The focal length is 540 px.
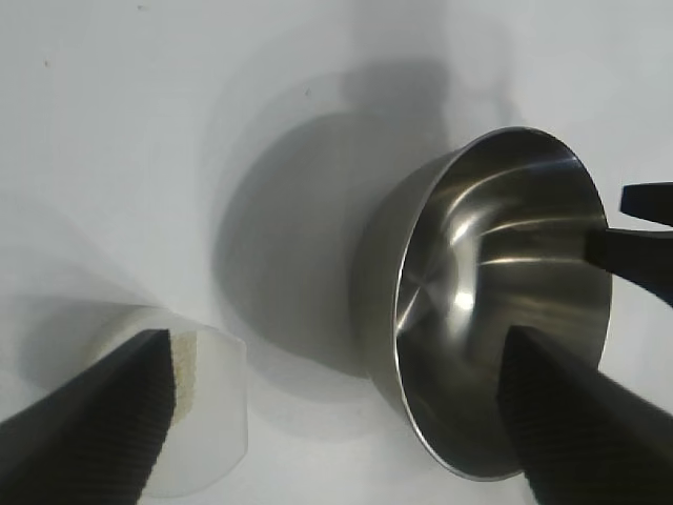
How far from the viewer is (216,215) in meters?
0.327

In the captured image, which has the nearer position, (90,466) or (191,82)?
(90,466)

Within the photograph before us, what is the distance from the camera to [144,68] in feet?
0.980

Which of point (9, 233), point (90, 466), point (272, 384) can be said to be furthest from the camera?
point (272, 384)

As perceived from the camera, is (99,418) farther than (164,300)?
No

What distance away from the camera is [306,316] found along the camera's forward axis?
364 millimetres

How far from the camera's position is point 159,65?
0.303 m

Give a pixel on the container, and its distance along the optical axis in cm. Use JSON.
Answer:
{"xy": [495, 305], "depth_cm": 38.0}

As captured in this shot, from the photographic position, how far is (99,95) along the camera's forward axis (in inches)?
11.27

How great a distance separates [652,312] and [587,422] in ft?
1.928

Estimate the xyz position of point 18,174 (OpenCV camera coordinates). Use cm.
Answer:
(-15.8, -3.1, 26.7)

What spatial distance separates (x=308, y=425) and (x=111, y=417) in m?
0.294

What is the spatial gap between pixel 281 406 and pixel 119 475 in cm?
27.0

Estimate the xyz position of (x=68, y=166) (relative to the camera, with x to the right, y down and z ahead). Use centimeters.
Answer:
(-14.0, -3.7, 28.0)

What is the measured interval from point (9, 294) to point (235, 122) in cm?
15.2

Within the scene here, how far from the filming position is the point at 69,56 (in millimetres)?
277

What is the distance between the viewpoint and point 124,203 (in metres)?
0.297

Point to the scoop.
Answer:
(210,411)

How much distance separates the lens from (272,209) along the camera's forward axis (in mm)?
347
